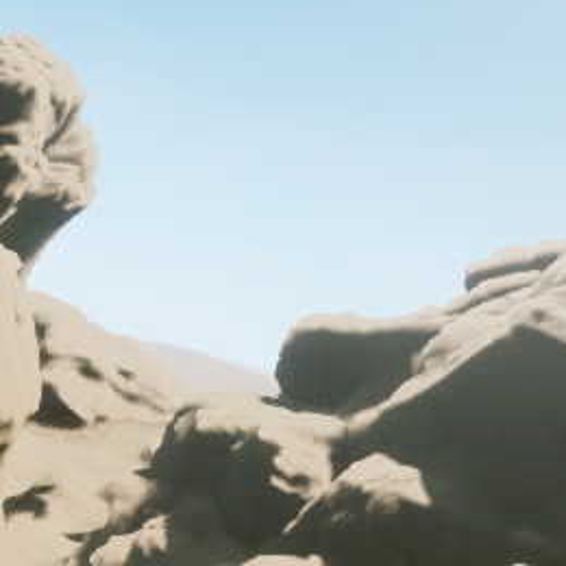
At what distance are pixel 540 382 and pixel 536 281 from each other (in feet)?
75.3

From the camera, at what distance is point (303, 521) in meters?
62.1

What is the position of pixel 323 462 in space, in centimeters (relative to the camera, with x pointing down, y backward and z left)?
(1690, -6991, -300)

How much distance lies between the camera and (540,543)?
56.7 meters

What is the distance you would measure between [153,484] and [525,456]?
34.5 m

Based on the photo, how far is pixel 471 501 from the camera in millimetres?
60434

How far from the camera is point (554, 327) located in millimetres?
67862

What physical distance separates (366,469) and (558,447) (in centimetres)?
1546

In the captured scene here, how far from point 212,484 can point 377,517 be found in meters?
22.0

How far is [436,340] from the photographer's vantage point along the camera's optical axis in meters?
78.0

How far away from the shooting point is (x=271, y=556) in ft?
192

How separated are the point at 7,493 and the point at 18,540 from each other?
16.3 feet

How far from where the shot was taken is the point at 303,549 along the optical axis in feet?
199

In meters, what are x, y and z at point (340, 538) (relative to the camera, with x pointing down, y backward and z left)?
(19.85, -58.20, -3.76)

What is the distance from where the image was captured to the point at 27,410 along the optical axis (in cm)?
3397

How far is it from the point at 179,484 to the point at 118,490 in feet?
21.4

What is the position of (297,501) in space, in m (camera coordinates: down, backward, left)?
(19.34, -65.25, -0.51)

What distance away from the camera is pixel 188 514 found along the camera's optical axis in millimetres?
67932
